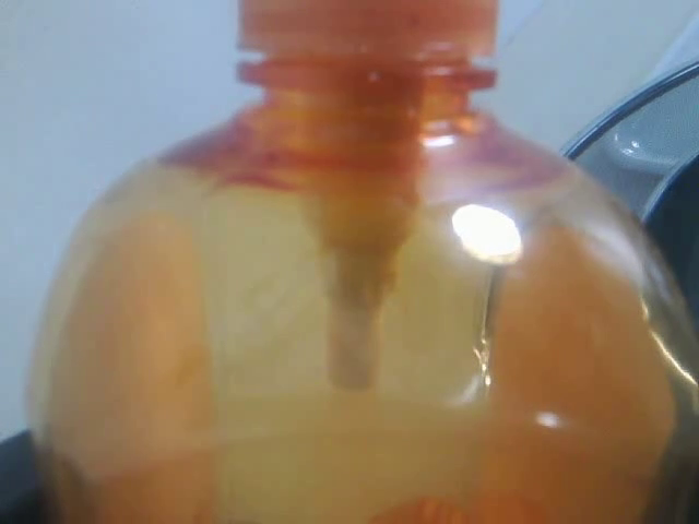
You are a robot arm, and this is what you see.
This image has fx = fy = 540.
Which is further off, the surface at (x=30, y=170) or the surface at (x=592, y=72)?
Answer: The surface at (x=592, y=72).
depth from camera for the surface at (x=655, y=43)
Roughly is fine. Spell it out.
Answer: Fifteen inches.
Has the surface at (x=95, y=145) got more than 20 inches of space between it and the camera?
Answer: No.
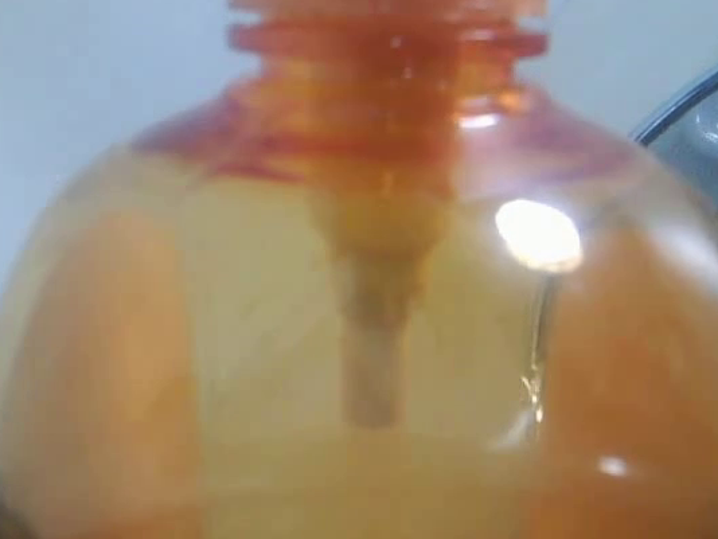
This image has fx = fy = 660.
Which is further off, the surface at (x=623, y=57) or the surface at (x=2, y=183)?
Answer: The surface at (x=623, y=57).
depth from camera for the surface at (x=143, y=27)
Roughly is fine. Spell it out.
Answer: Eleven inches.
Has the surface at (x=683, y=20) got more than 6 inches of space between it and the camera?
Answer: Yes.
